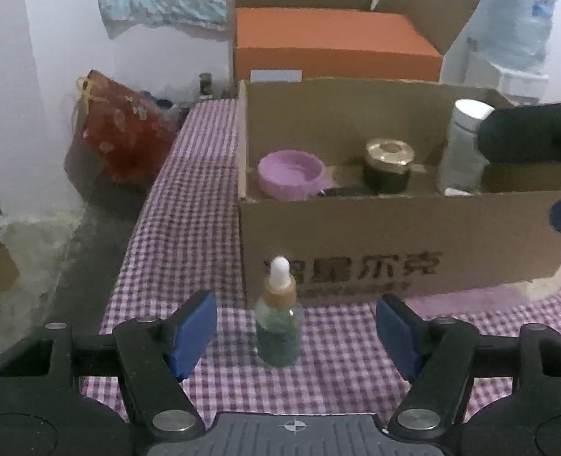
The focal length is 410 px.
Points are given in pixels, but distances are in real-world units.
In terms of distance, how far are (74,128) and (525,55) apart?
5.176 feet

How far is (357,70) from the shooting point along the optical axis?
0.75 meters

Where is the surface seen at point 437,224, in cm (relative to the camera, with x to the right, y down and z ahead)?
(11.3, -0.2, 28.5)

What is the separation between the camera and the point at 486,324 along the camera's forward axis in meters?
0.32

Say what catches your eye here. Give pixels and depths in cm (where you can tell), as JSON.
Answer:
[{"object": "orange box", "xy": [335, 45], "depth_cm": 73.5}, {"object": "open cardboard box", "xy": [406, 249], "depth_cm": 29.9}, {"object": "red bag", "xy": [119, 128], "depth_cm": 100.4}, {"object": "large water bottle", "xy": [517, 12]}, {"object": "small green dropper bottle", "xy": [277, 318], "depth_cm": 25.7}]

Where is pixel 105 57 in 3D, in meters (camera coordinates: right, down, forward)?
(-0.637, -0.603, 1.311)

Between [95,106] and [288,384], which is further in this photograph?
[95,106]

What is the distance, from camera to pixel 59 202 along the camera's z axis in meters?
1.11

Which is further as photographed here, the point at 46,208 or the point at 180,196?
the point at 46,208

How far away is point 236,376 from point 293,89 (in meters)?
0.30

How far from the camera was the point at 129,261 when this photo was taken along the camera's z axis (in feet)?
1.21

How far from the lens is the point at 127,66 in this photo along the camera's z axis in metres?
1.42

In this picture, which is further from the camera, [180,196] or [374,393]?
[180,196]

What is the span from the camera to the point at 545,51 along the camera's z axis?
1.25m

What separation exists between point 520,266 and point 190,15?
1377mm

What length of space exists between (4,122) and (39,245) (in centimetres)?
36.0

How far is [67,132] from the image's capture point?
41.81 inches

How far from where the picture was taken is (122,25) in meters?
1.32
